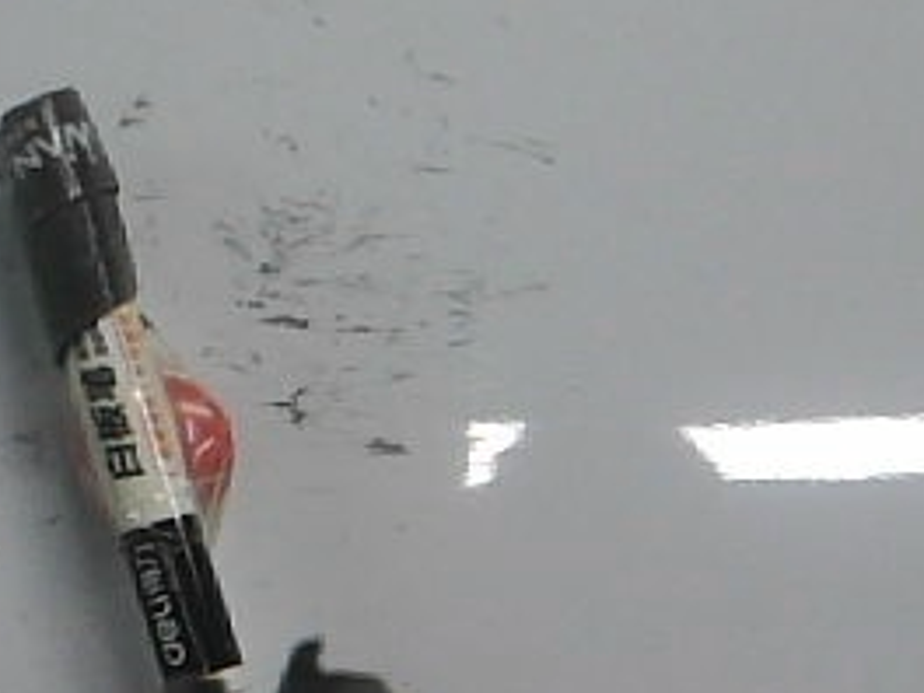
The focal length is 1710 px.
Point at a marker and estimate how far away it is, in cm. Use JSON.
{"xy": [50, 162], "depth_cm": 30.3}
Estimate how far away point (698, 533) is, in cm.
31.8
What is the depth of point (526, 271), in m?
0.324
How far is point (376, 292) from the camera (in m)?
0.326
